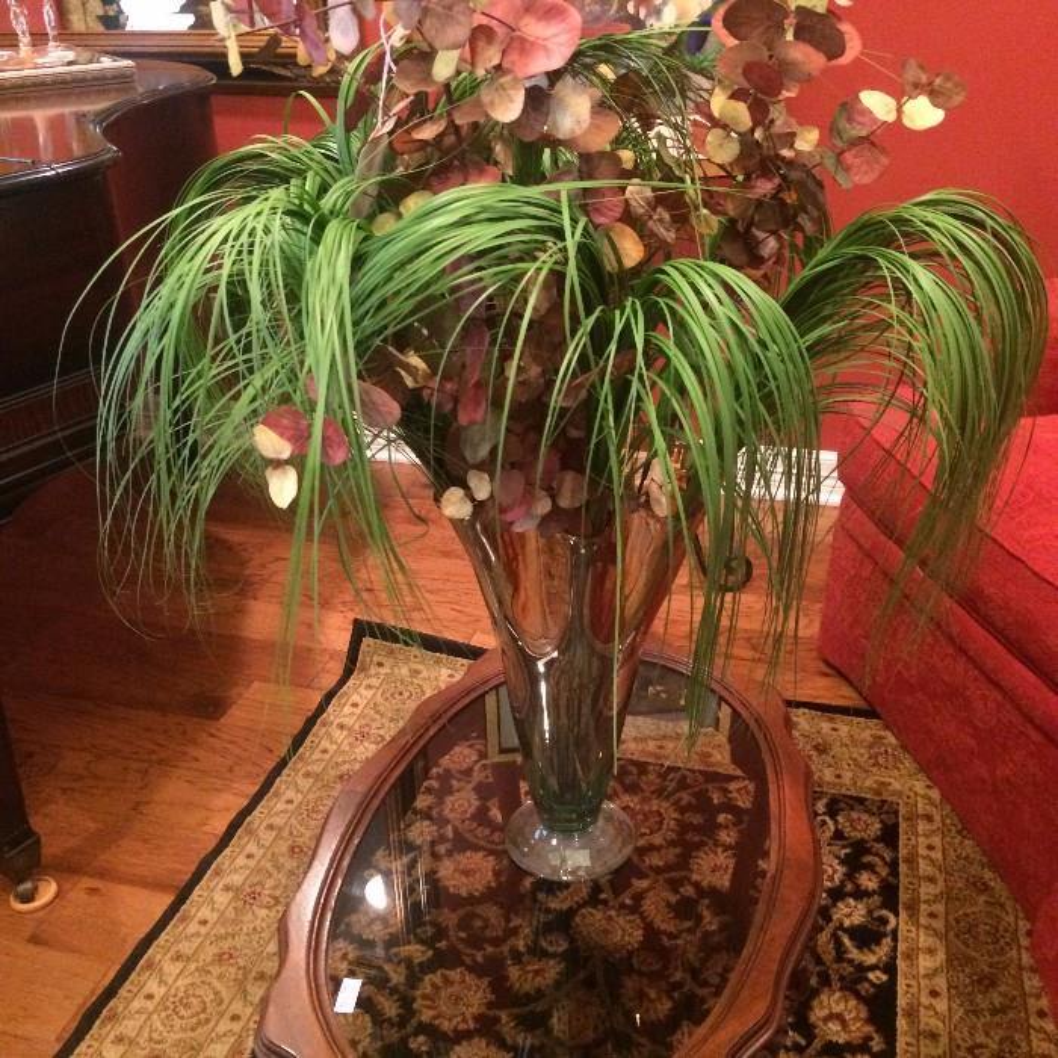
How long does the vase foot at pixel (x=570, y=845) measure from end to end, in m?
0.138
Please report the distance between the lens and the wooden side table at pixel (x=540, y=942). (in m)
1.709
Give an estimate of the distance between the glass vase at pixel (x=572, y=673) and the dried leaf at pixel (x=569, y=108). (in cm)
59.5
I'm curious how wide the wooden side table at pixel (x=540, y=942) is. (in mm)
570
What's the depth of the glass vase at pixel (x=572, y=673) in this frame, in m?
1.648
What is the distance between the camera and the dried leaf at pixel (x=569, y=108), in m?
1.285
